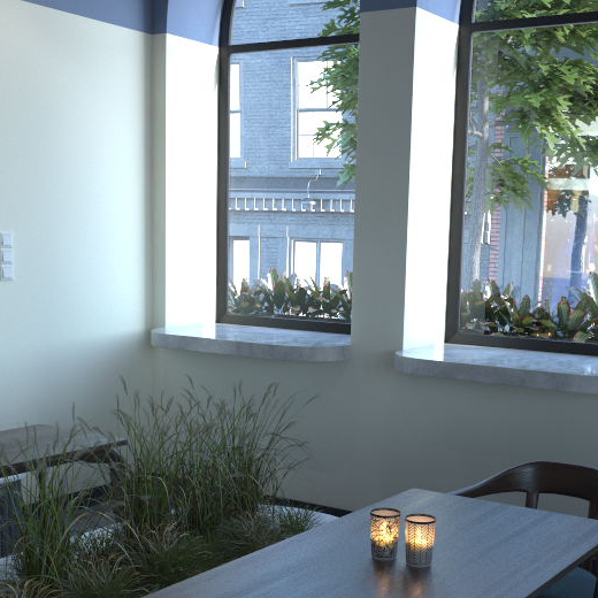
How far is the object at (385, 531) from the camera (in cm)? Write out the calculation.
Opposite edges: (385, 508), (385, 560)
True size ≈ 13.4 cm
Apparent size = 560 - 508 = 52 px
Focal length ≈ 1020 px
Depth = focal length * true size / apparent size = 1020 * 13.4 / 52 = 262.8 cm
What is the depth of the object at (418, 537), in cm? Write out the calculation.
Opposite edges: (419, 513), (419, 567)
True size ≈ 13.5 cm
Apparent size = 567 - 513 = 54 px
Depth = focal length * true size / apparent size = 1020 * 13.5 / 54 = 255.0 cm
